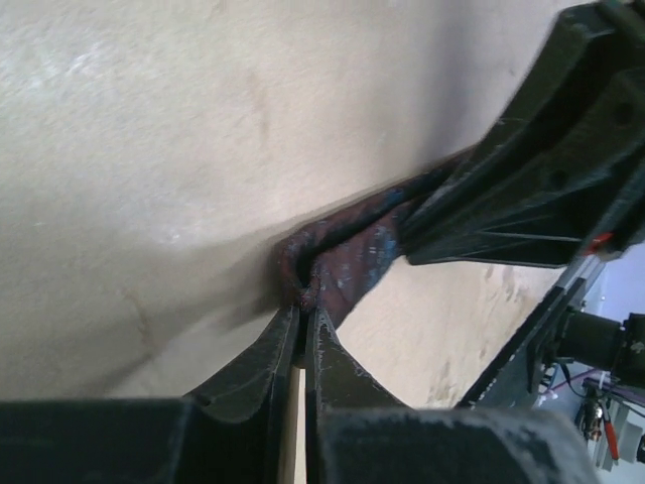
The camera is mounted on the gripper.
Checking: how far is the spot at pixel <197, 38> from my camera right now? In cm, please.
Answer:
13.0 cm
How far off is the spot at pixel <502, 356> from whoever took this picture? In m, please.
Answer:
0.442 m
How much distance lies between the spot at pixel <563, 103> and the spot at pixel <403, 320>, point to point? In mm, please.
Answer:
145 mm
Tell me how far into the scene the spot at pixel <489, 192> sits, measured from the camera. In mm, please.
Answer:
188 mm
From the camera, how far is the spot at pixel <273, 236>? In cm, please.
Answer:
17.0 cm
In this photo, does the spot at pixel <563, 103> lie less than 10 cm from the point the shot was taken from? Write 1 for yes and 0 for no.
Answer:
0
